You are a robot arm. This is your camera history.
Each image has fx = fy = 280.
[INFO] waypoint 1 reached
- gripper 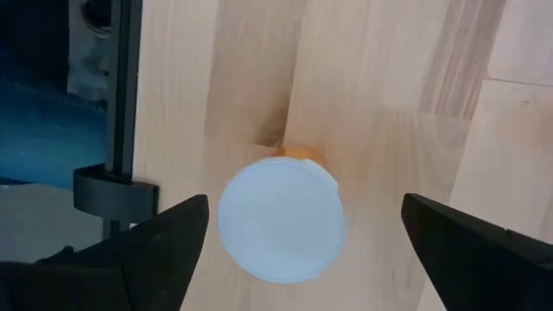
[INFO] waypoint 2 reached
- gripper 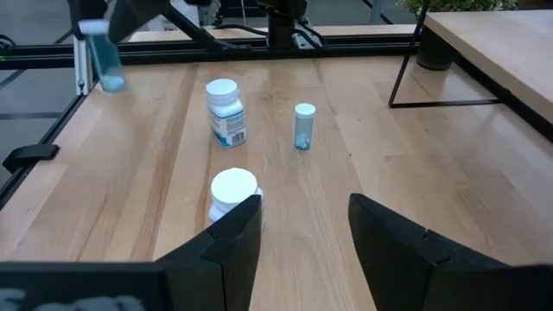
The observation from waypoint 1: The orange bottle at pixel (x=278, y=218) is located 1.3 cm from the end effector's fingertips.
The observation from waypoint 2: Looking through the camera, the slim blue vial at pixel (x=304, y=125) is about 36.4 cm away.
